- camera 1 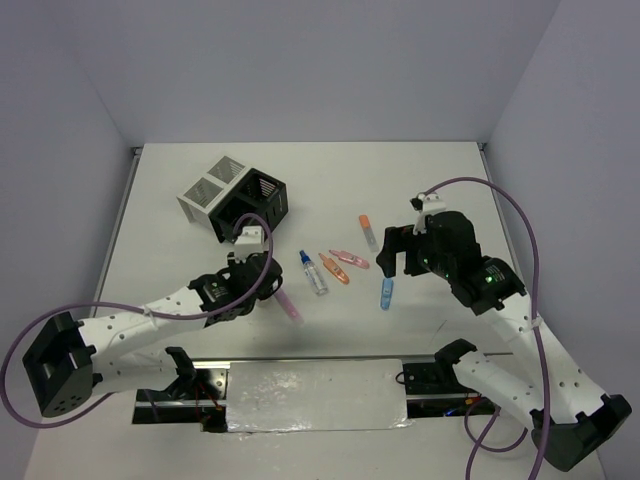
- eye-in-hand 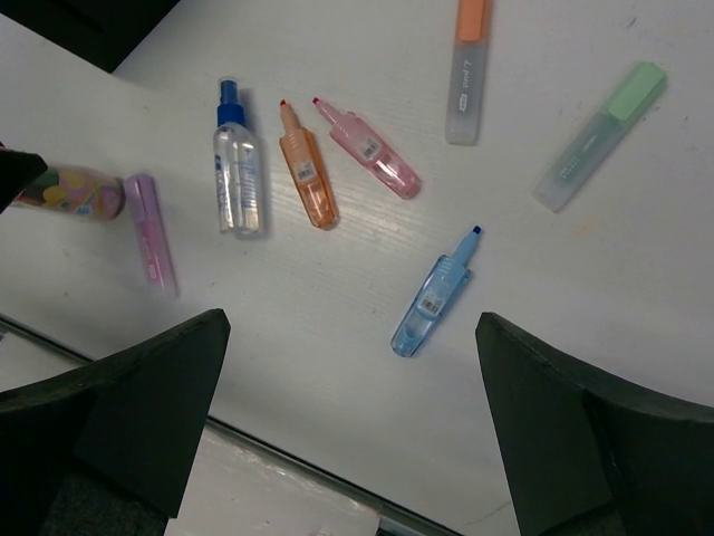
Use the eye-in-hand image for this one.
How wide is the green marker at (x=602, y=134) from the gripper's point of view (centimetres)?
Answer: 2.6 cm.
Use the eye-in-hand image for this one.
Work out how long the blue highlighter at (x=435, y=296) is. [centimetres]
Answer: 11.4 cm.
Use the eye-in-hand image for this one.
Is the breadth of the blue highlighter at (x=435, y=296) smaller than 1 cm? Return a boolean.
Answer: False
